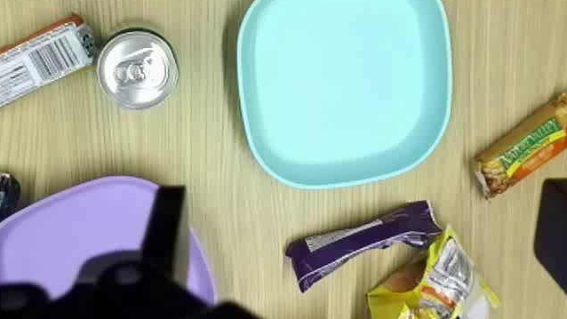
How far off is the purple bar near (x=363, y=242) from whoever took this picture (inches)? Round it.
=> 23 in
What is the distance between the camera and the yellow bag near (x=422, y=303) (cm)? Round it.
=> 61 cm
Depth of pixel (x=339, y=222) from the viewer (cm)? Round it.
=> 61 cm
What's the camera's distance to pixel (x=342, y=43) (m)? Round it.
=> 0.57 m
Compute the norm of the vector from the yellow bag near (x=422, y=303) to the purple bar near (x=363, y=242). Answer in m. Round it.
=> 0.09 m
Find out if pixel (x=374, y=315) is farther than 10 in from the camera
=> yes
